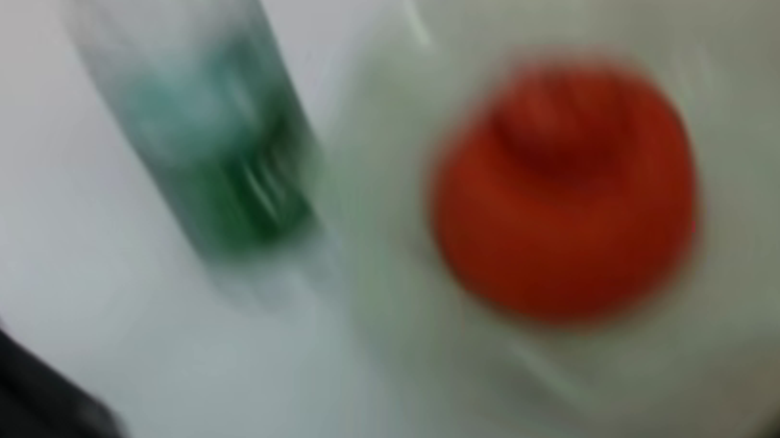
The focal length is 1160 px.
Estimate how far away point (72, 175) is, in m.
0.55
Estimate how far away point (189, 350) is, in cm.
45.9
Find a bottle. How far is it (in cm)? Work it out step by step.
Pixel: (170, 25)
Edge pixels: (111, 110), (275, 40)
Span in the image = √((275 − 111)² + (110 − 40)²) = 178 px
True span ≈ 5.7 cm
Depth = focal length × true span ÷ span in the image = 1160 × 5.7 ÷ 178 = 37.1 cm
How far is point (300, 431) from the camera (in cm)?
41.9
